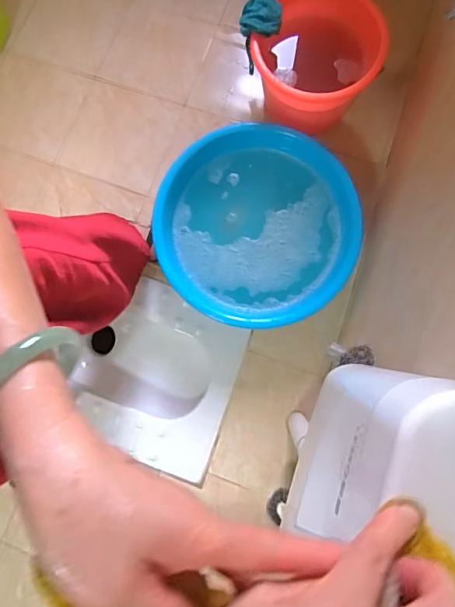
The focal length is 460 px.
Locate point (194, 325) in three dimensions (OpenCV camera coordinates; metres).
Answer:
(-0.086, 0.026, 1.248)

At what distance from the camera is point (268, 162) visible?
113.5 cm

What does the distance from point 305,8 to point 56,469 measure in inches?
47.02

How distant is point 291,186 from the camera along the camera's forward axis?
3.722 ft

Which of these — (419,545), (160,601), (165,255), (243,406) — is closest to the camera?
(160,601)

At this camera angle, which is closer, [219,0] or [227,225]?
[227,225]

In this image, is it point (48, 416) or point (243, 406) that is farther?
point (243, 406)

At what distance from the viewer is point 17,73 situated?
1.290m

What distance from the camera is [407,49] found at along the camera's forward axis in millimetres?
1217

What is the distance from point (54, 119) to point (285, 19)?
2.392 feet

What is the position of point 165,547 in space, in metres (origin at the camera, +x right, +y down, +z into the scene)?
(-0.027, 0.099, 0.235)

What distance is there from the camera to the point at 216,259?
1.158 m

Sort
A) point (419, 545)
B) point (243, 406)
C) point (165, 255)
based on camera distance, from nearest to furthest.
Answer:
point (419, 545)
point (165, 255)
point (243, 406)

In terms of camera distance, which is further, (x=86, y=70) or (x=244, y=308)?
(x=86, y=70)

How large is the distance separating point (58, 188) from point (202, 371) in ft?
2.109

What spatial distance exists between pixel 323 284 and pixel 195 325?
350mm

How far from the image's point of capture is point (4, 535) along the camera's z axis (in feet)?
4.115

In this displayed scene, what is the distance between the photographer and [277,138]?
111.1cm

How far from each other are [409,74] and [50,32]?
1.103m

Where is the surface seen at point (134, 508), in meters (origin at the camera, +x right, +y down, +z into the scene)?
(-0.041, 0.083, 0.234)

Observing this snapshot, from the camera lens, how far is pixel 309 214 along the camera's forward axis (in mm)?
1137

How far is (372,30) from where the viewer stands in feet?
3.288

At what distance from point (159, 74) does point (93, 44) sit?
236mm
